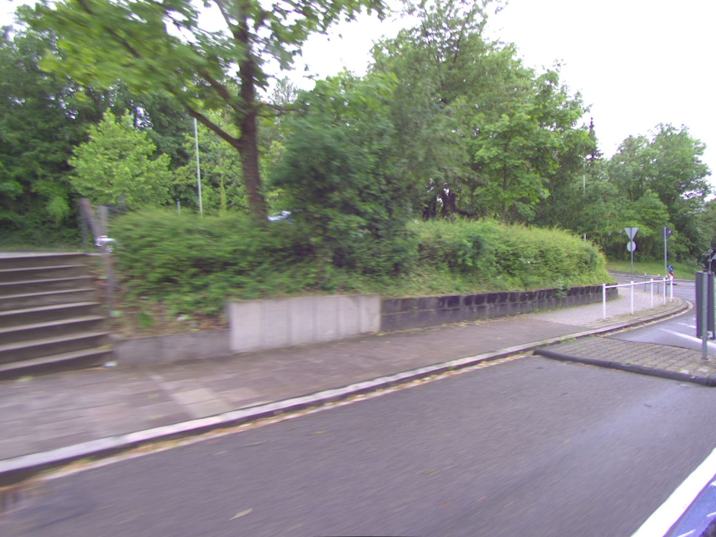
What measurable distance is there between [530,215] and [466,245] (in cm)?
1360

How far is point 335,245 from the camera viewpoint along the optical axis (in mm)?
8032

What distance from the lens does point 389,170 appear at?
9.66 meters

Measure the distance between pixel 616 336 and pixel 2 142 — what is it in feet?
182

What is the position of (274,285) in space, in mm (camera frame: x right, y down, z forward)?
(-1409, 278, 7549)

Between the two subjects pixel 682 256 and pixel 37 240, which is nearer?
pixel 37 240

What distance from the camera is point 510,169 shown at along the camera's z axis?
15.3 metres

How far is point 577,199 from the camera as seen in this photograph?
2530cm

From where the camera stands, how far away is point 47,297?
6310 mm

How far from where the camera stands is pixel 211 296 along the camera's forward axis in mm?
6749

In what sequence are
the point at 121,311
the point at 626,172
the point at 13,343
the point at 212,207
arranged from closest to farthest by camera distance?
1. the point at 13,343
2. the point at 121,311
3. the point at 212,207
4. the point at 626,172

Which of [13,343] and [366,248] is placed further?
[366,248]

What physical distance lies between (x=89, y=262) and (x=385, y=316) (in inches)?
203

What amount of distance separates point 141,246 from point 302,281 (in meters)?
2.58

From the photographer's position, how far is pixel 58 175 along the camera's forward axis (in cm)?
4680

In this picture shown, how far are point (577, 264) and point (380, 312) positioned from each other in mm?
10344

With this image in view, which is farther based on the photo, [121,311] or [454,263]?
[454,263]

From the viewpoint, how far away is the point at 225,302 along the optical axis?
6.84 metres

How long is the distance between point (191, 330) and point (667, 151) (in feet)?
186

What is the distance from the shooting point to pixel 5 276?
21.2 feet

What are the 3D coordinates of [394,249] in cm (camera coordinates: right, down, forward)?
(79, -40, 949)

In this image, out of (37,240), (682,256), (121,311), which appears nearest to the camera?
(121,311)

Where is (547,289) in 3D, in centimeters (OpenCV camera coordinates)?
(550, 58, 1272)
